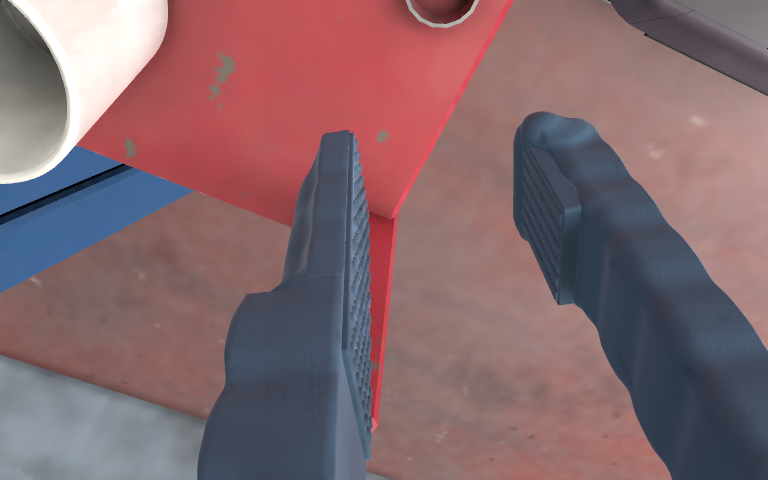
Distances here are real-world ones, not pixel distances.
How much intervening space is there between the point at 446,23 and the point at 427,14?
0.011m

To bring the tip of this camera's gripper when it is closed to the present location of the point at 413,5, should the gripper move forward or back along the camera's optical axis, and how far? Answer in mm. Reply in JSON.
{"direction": "forward", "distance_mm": 66}

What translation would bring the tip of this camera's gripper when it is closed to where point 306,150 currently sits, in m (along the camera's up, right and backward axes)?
(0.025, -0.032, -0.119)

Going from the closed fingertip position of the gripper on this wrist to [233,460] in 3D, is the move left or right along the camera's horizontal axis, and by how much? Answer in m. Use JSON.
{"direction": "left", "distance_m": 0.017}

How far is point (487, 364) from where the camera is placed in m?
1.621

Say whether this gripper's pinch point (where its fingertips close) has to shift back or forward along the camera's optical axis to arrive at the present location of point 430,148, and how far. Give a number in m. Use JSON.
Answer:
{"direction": "forward", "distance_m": 0.115}

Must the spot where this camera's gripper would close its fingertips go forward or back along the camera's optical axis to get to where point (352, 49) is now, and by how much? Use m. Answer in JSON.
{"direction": "forward", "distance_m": 0.086}

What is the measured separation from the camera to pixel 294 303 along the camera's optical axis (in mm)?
129

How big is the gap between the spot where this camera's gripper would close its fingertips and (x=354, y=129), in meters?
0.115

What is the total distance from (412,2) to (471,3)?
0.024 m

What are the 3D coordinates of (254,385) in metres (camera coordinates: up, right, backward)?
(-0.025, -0.023, -0.114)

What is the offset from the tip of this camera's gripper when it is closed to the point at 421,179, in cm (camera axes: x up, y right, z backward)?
(10.3, 8.2, -111.3)

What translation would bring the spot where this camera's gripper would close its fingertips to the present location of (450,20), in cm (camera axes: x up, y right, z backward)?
(7.2, 3.4, -6.7)

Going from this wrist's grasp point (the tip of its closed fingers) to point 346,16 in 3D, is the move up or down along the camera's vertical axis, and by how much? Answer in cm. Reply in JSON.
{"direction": "up", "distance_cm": 7.7}

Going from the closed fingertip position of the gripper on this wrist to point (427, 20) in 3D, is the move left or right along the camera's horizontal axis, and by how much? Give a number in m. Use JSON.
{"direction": "right", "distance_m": 0.024}

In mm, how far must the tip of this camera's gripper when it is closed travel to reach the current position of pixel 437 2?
112

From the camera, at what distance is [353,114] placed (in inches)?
12.12

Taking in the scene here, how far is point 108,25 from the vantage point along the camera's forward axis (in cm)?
22.6

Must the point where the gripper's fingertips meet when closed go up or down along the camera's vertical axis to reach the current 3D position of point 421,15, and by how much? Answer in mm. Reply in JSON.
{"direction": "up", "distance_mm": 74}
